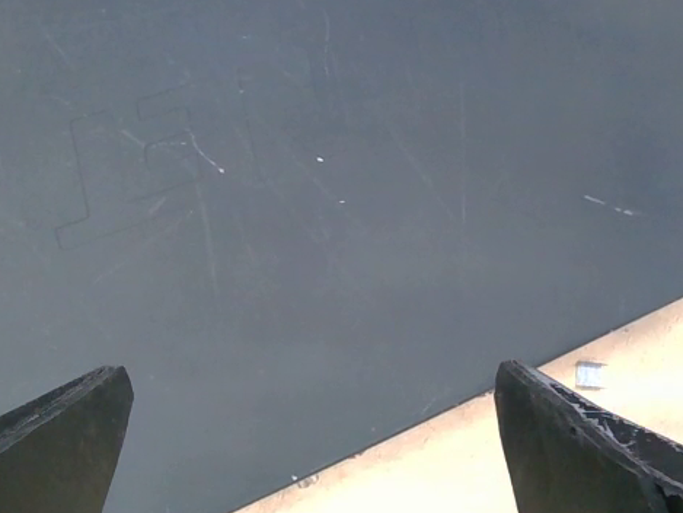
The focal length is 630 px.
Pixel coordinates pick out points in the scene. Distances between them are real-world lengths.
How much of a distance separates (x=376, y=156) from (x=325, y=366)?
92 millimetres

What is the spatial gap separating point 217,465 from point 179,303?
6.5 cm

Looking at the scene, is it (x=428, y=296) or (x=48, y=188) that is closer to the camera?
(x=48, y=188)

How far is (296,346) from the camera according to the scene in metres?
0.254

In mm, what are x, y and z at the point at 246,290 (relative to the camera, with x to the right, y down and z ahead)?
(-38, 14, 253)

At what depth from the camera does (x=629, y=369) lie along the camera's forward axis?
13.05 inches

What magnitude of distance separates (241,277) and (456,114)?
0.393 feet

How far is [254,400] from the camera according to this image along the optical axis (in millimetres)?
248

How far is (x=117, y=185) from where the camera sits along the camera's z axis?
0.814ft

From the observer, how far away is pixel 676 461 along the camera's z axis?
85 mm

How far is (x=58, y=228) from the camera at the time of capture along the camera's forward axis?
24.2 centimetres

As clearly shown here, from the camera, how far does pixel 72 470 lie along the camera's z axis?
114mm

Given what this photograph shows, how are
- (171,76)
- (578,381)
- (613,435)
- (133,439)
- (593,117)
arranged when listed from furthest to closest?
(578,381), (593,117), (171,76), (133,439), (613,435)

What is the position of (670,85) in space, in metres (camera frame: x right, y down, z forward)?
(0.161, -0.084, 0.305)

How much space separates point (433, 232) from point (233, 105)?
10.0cm

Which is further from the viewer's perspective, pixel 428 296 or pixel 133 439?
pixel 428 296

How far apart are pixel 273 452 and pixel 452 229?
12.0 cm

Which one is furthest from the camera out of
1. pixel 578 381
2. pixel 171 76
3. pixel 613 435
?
pixel 578 381

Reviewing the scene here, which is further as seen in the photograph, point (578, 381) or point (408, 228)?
point (578, 381)

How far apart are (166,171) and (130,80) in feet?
0.130

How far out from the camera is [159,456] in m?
0.238

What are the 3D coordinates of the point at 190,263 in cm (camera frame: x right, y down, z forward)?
(-6.0, 0.3, 25.0)

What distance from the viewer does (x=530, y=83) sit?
0.290 meters
